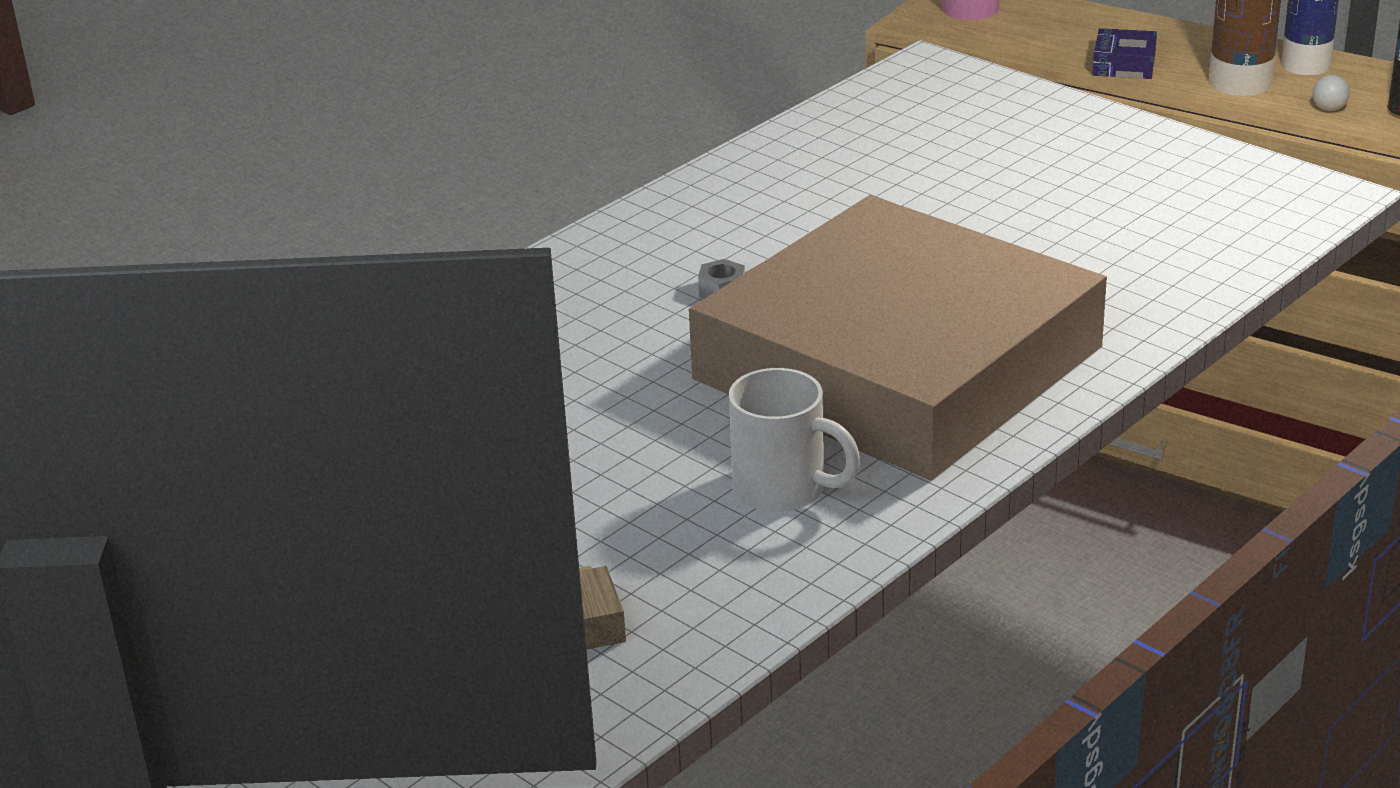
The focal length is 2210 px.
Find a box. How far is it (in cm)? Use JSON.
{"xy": [905, 329], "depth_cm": 173.8}
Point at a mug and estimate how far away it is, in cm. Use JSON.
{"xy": [782, 440], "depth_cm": 162.3}
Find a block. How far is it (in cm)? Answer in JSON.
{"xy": [601, 609], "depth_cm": 152.4}
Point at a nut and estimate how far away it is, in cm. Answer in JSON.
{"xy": [717, 275], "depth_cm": 194.1}
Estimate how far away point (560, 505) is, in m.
1.184
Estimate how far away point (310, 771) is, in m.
1.285
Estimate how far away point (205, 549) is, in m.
1.197
